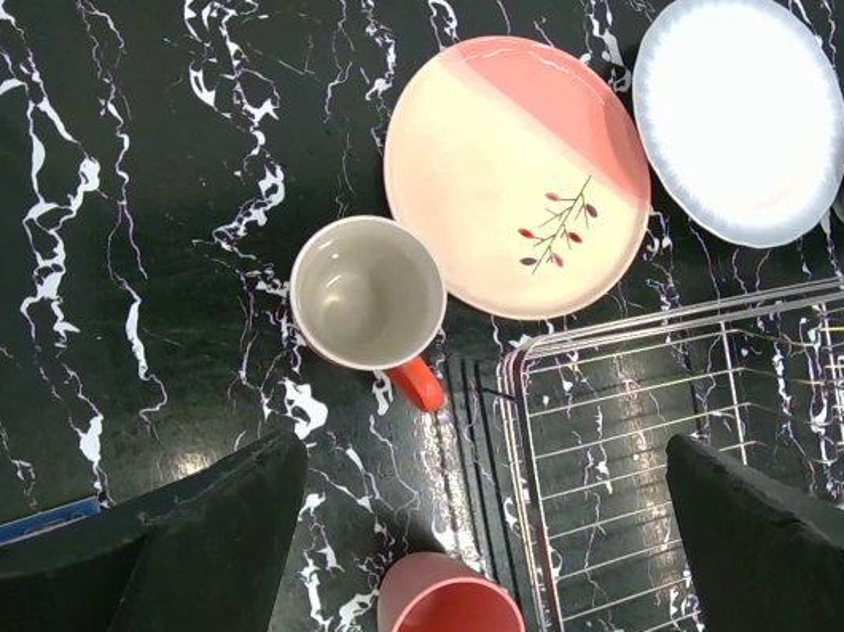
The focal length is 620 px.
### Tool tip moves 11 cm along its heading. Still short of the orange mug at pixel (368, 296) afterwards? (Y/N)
Y.

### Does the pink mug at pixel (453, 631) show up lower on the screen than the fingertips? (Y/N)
Y.

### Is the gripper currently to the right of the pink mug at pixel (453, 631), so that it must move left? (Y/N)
Y.

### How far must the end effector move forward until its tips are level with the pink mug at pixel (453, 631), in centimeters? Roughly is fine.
About 4 cm.

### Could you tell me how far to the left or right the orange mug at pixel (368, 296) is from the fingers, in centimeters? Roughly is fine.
Left by 9 cm.

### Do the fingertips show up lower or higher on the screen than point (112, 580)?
Higher.

